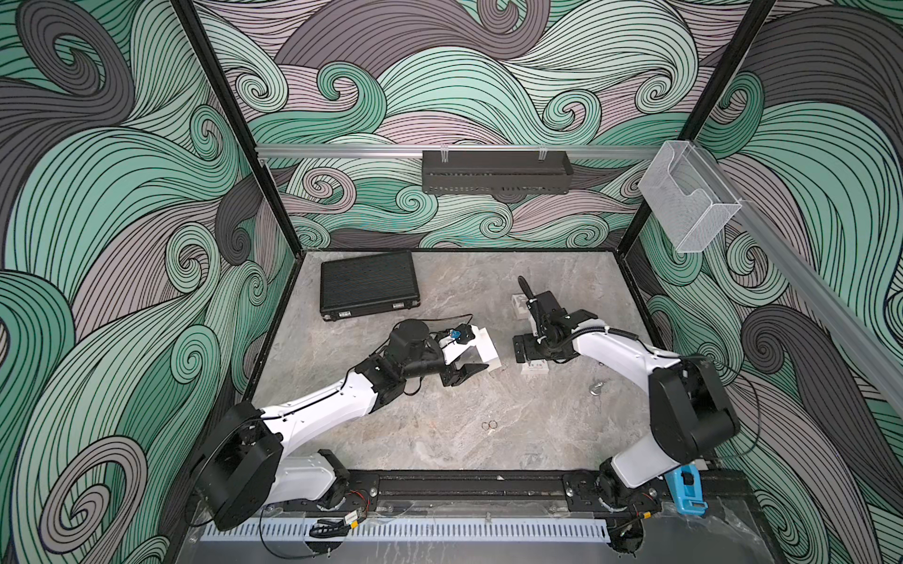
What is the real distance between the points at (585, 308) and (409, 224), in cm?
64.5
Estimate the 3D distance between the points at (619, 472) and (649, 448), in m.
0.129
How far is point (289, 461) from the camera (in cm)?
54.9
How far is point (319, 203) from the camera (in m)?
1.132
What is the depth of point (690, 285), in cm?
94.7
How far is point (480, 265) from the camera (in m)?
1.203
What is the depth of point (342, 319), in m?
1.040
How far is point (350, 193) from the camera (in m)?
1.108
